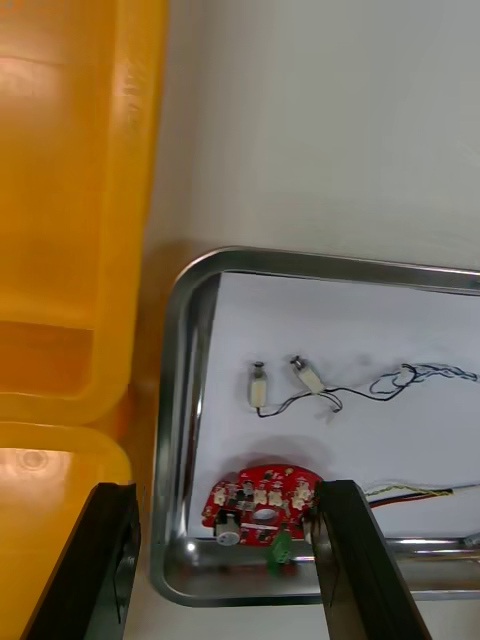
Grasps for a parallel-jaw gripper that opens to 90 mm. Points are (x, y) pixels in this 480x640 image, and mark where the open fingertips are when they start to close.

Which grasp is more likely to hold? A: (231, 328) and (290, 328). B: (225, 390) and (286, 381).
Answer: B

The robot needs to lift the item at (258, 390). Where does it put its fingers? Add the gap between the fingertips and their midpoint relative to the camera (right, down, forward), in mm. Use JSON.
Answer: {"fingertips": [[230, 393], [281, 387]], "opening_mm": 33, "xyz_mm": [17, 52, 254]}

